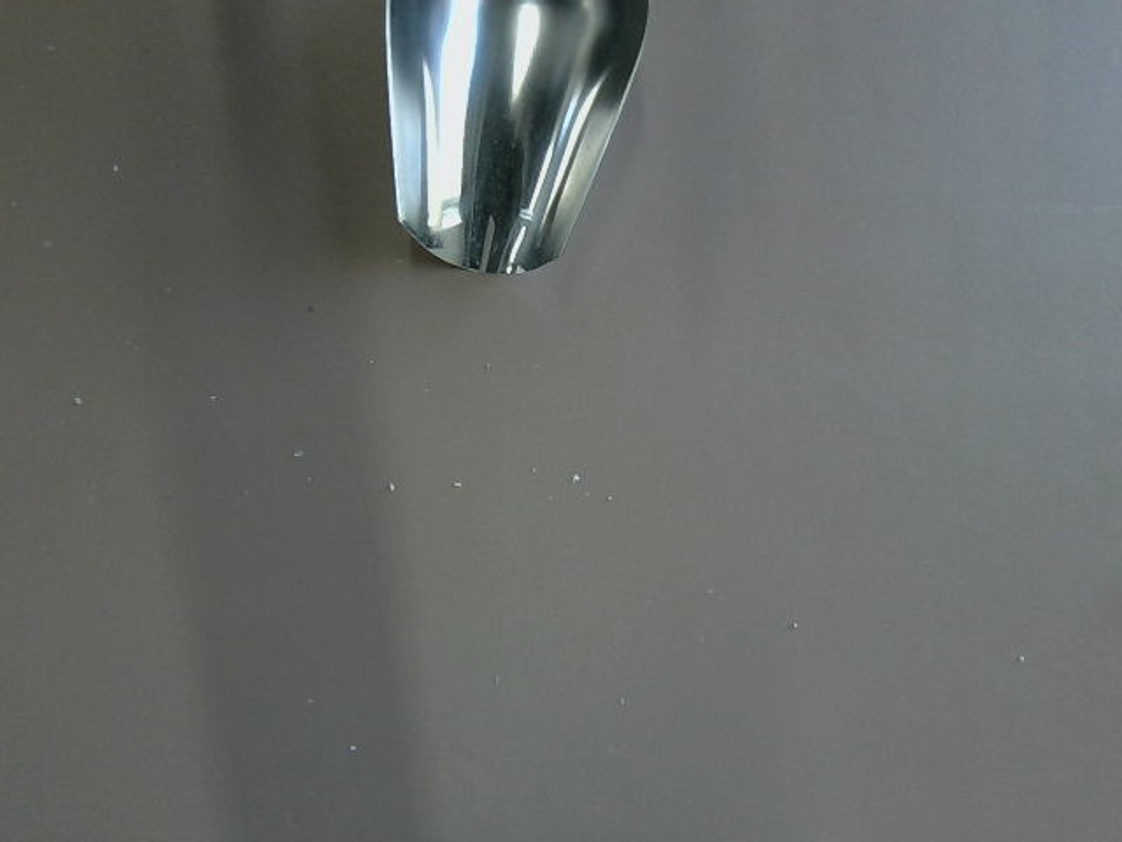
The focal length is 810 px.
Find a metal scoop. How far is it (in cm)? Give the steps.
Pixel: (509, 88)
Edges: (393, 136), (609, 136)
Size in the image = 609 - 393 = 216 px
Actual size: about 8.3 cm
Distance from the camera = focal length * actual size / size in the image = 810 * 8.3 / 216 = 31.1 cm
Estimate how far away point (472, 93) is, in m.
0.31
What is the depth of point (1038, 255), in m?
0.35
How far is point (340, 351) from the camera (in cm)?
34.8
